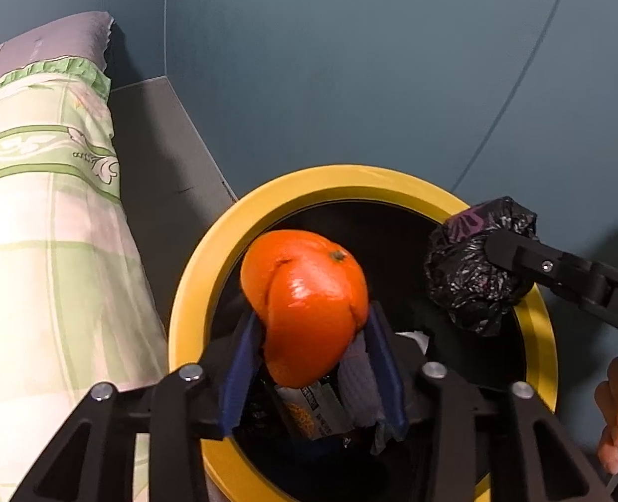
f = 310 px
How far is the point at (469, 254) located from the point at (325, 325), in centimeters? 9.6 centimeters
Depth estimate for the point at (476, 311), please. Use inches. 5.8 inches
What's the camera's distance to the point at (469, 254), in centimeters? 14.9 centimeters
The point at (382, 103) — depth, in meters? 0.327 meters
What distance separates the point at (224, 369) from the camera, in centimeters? 8.2 centimeters
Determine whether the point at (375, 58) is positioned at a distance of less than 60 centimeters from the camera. Yep
